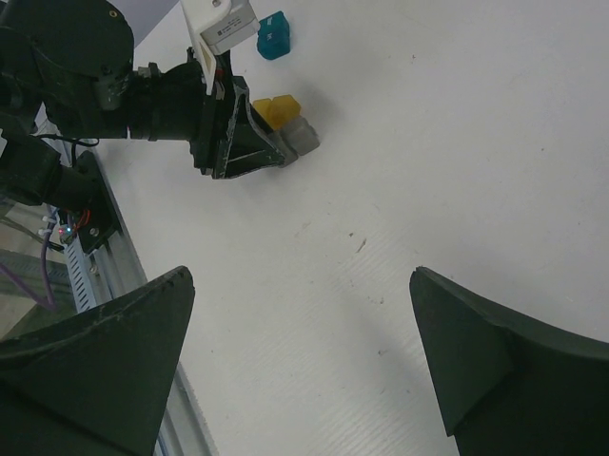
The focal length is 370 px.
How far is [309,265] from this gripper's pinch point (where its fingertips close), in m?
0.222

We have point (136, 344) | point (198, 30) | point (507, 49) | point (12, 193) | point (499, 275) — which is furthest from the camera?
point (12, 193)

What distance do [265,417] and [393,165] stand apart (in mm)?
268

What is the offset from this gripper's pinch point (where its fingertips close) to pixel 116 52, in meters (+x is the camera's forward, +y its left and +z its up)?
(0.087, 0.121, 0.132)

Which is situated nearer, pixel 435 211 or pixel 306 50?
pixel 435 211

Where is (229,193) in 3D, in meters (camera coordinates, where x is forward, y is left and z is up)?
(0.452, 0.093, 0.046)

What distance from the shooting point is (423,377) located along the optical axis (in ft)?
0.957

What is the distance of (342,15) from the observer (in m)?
0.469

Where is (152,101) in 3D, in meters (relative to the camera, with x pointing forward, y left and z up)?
(0.309, 0.129, 0.109)

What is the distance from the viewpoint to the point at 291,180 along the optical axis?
416 mm

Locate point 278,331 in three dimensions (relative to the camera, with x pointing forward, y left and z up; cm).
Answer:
(36.3, 2.7, -9.8)

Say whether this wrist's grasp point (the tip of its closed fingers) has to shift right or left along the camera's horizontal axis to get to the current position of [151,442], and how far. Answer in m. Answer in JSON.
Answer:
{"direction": "left", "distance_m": 0.045}

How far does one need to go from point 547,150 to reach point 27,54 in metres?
0.387

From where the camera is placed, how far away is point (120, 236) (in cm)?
52.9

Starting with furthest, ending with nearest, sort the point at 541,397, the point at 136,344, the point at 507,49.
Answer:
1. the point at 507,49
2. the point at 136,344
3. the point at 541,397

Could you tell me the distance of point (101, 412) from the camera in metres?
0.082

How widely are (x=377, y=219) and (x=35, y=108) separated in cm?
29.9

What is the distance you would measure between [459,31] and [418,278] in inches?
13.83

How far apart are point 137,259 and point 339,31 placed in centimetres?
39.5

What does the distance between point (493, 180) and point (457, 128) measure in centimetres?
6.4

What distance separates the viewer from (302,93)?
45.5 cm

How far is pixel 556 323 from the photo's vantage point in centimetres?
26.5

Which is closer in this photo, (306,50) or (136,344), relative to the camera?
(136,344)

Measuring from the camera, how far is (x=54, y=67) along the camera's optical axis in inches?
8.84

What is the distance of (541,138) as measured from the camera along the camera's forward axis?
31.1cm

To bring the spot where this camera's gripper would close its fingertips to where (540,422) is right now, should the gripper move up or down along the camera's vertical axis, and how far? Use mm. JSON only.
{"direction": "down", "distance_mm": 19}

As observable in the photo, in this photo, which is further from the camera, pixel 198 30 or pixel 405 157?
pixel 405 157
